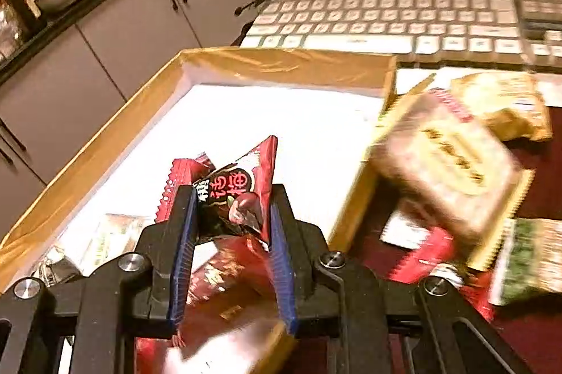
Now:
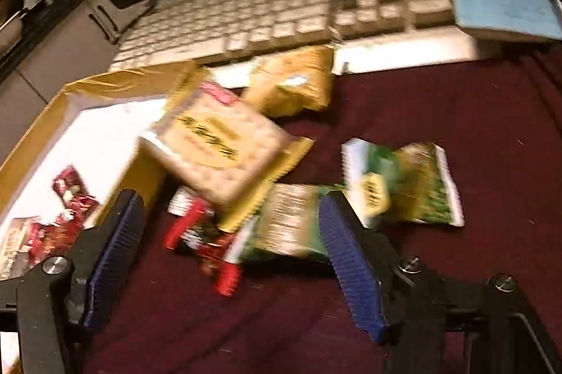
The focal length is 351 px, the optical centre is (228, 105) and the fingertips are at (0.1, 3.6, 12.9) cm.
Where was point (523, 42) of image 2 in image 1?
out of view
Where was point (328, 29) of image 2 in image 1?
[521, 55]
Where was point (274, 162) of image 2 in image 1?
[509, 193]
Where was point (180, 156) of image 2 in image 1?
[430, 177]
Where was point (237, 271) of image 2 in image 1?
[492, 313]
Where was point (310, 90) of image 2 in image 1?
[537, 120]
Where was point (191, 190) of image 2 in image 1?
[431, 217]
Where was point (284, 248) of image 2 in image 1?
[556, 286]
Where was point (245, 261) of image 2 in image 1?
[511, 301]
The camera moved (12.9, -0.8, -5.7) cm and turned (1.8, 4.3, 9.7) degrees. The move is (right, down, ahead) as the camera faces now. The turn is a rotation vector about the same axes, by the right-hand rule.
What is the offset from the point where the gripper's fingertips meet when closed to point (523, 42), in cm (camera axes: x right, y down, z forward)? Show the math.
Match in image 1: out of view, so can't triangulate
Estimated depth ≈ 18.0 cm
Right of the camera ≈ 21.0 cm
Down from the camera ≈ -4.5 cm
From the fingertips = (right, down, depth) - fingertips = (21.0, -4.5, 18.0) - (0.1, 3.6, 12.9) = (20.9, -8.1, 5.1) cm
Is that point where the fingertips would close? no
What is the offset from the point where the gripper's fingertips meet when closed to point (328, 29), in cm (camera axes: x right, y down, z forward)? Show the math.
Match in image 1: (521, 55)
Lens distortion: too large to triangulate
Estimated depth ≈ 27.7 cm
Right of the camera ≈ 8.3 cm
Down from the camera ≈ -6.3 cm
From the fingertips = (right, down, depth) - fingertips = (8.3, -6.3, 27.7) - (0.1, 3.6, 12.9) = (8.2, -9.9, 14.8) cm
Is that point where the fingertips would close? no
